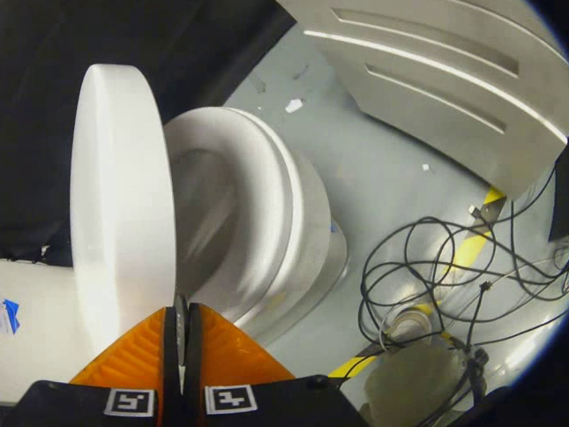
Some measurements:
What is the direct line distance between the tank at pixel (6, 326) and the pale floor at pixel (385, 176)?
Answer: 88.1 centimeters
how far is it the spot at pixel (250, 106) to the spot at pixel (71, 140)
Answer: 63.3 centimeters
Can you see whether the pale floor at pixel (385, 176) or the tank at pixel (6, 326) is farther from the camera?
Answer: The pale floor
The spot at pixel (20, 322) is how far from the spot at pixel (389, 250)?
Answer: 77.5 centimeters
